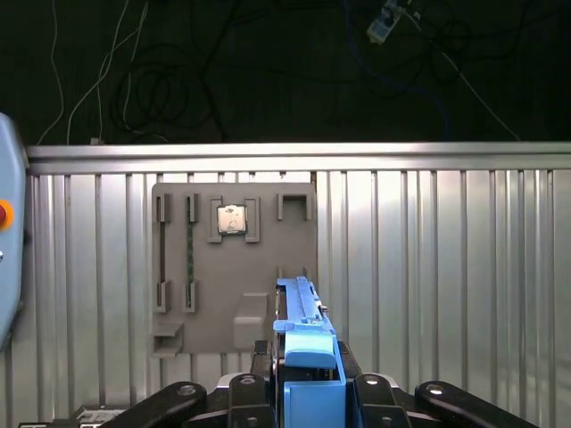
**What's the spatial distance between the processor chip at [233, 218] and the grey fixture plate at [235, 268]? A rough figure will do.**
6 cm

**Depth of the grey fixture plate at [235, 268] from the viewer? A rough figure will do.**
45 cm

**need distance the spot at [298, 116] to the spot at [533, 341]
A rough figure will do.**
101 cm

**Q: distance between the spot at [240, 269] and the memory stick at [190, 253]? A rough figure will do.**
7 cm

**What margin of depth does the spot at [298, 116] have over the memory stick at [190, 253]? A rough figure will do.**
84 cm

